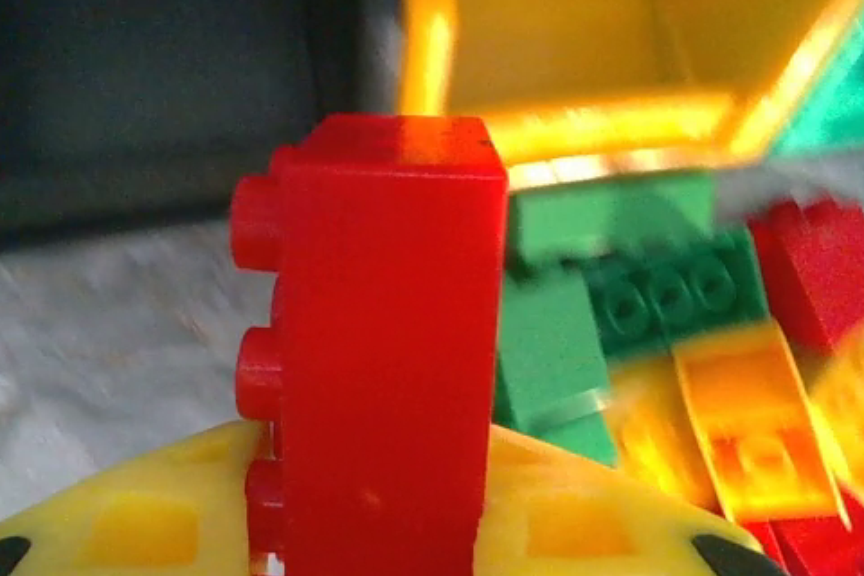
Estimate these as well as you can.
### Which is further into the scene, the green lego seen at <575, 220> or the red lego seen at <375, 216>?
The green lego.

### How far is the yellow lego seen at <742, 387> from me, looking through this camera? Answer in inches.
Approx. 8.2 inches.

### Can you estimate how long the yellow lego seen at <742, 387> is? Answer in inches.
Approx. 2.3 inches.

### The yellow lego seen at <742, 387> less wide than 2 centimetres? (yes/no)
No.

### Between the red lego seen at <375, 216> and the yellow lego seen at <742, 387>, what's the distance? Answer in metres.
Approx. 0.197 metres.

